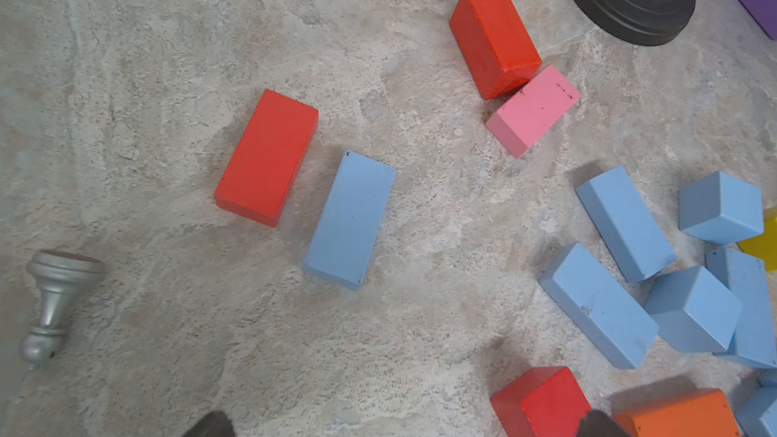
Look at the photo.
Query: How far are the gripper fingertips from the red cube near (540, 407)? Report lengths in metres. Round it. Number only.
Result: 0.10
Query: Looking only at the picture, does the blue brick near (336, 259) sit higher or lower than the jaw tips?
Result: higher
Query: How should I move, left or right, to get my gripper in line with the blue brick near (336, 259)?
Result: left
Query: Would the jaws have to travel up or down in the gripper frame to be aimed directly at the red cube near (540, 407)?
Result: down
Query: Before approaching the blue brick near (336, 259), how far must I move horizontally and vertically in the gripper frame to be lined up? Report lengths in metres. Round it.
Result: left by 0.03, down by 0.02
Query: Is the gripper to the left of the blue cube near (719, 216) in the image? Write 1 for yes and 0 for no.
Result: 1
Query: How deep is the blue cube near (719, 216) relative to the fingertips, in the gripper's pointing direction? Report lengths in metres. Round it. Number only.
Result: 0.14
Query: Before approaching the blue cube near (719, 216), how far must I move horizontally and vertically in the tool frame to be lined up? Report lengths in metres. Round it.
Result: right by 0.18, down by 0.03
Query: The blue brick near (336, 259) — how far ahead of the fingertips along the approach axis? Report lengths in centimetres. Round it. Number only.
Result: 9
